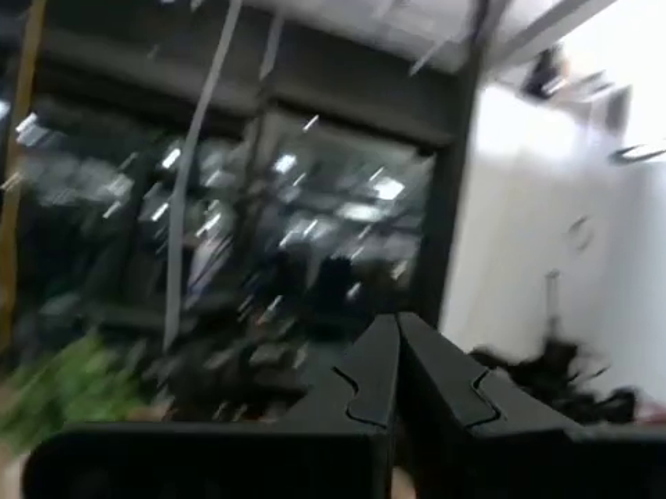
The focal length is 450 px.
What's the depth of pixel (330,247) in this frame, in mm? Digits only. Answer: 3384
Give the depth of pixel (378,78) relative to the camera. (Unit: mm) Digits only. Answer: 3483
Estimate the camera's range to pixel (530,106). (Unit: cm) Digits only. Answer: 336.1
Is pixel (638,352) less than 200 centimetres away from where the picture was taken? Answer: no
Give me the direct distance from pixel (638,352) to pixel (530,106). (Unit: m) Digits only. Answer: 1.957
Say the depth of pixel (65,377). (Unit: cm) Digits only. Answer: 54.2
